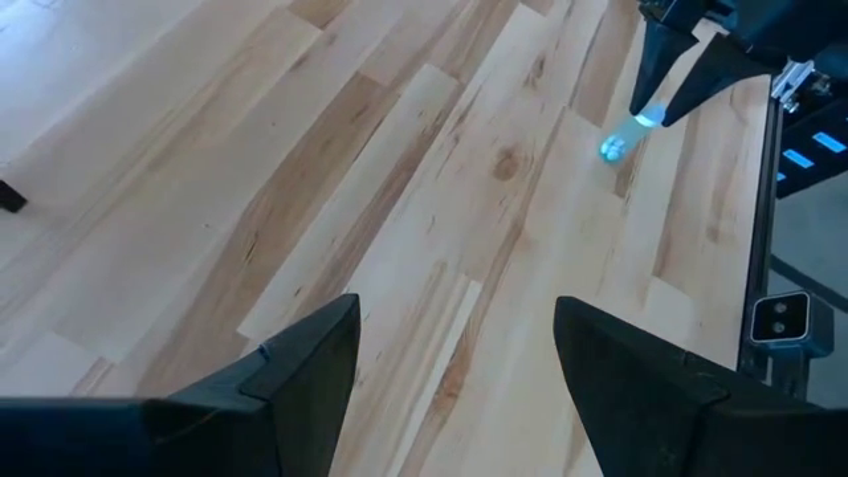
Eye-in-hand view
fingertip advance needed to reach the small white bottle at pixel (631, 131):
0.284 m.
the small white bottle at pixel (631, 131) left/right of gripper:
Right.
